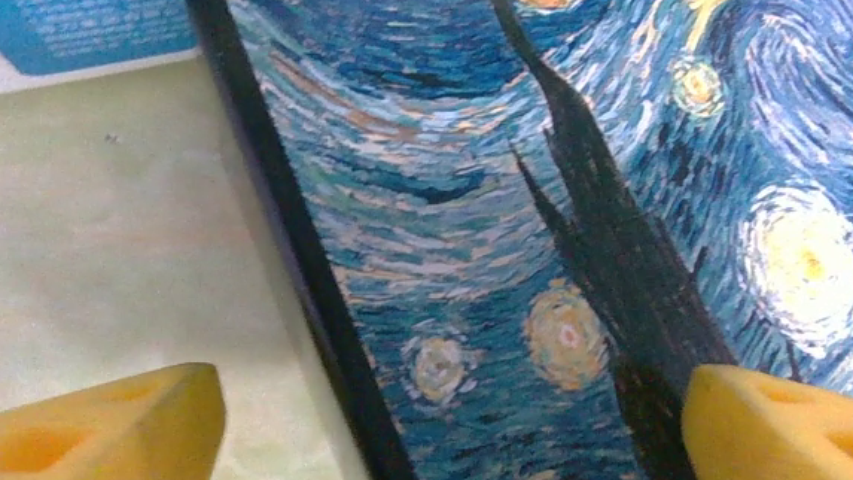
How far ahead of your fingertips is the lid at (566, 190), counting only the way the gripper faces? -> 1.6 cm.
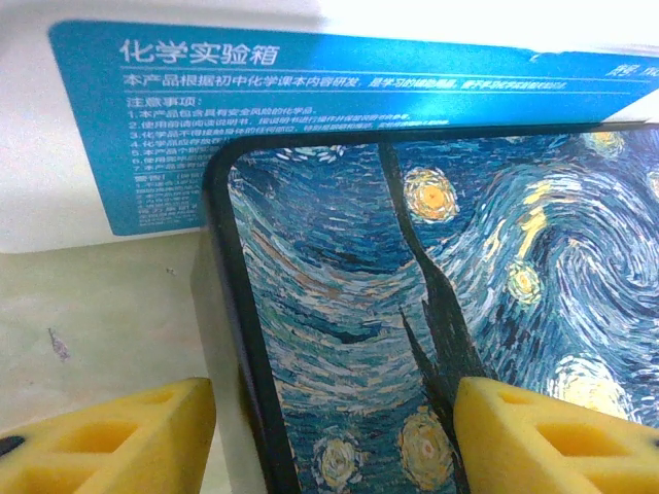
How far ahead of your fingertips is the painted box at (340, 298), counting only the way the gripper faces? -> 0.6 cm.
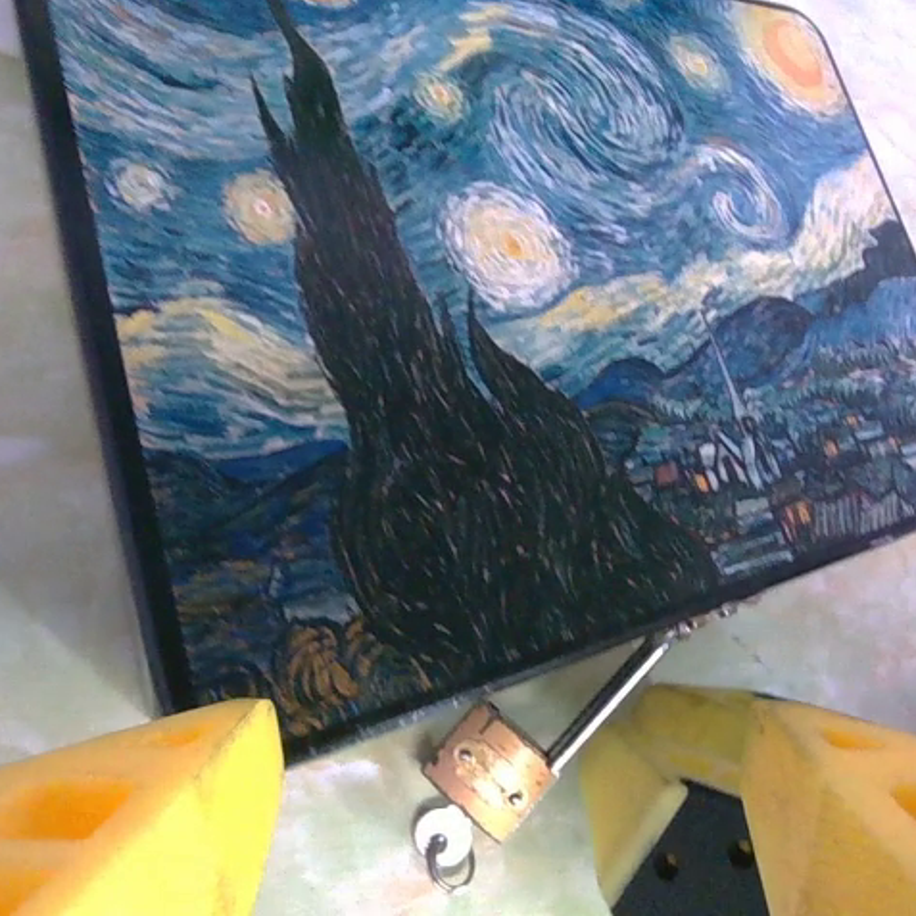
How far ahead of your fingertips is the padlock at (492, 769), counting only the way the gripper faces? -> 7.3 cm.
